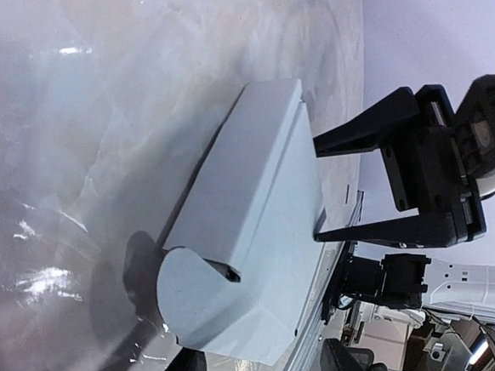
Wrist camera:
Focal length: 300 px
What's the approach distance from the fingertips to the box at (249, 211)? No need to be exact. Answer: 0.02 metres
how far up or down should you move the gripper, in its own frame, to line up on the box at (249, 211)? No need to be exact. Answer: 0.05 metres up
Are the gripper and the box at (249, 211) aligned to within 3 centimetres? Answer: No
